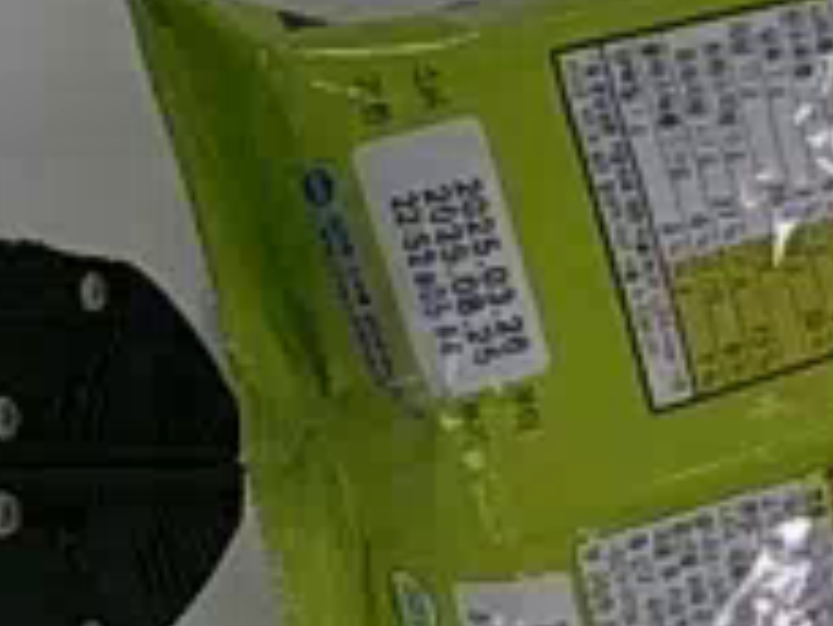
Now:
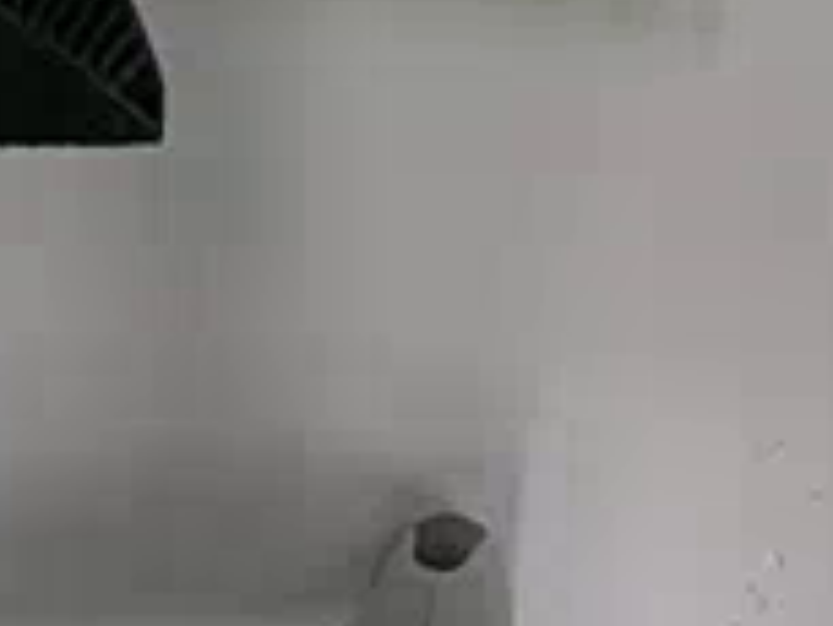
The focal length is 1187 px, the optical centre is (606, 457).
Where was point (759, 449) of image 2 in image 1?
out of view
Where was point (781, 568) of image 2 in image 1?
out of view
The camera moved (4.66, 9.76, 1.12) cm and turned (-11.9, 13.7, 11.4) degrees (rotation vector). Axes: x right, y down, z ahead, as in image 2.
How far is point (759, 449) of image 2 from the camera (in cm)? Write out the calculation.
Same point in image 1: out of view, so can't triangulate
Depth by eye ≈ 35.5 cm
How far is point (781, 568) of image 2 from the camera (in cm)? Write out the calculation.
Same point in image 1: out of view, so can't triangulate
Depth by eye ≈ 37.0 cm
